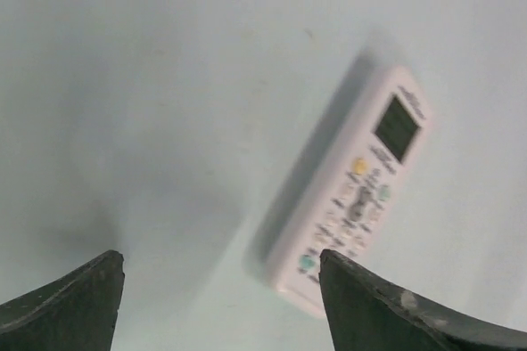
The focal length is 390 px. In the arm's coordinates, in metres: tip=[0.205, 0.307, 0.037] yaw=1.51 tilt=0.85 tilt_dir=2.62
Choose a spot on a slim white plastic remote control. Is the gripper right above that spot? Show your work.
Slim white plastic remote control: pixel (349, 195)
Going straight down, the gripper lands at: (193, 245)
Error right in the picture ≈ 0.076 m
Error up in the picture ≈ 0.021 m
Picture right, in the arm's axes = (cos(yaw), sin(yaw)) = (cos(1.51), sin(1.51)) = (0.061, 0.998)
Picture up, in the arm's axes = (-sin(yaw), cos(yaw)) = (-0.998, 0.061)
Move = error right × picture right + error up × picture up = 0.076 × (0.061, 0.998) + 0.021 × (-0.998, 0.061) = (-0.016, 0.077) m
New position = tip + move = (0.205, 0.307) + (-0.016, 0.077) = (0.189, 0.384) m
Distance to move = √((-0.016)² + 0.077²) = 0.079 m
Lined up (within 0.02 m)? 0.079 ≥ 0.02, so no
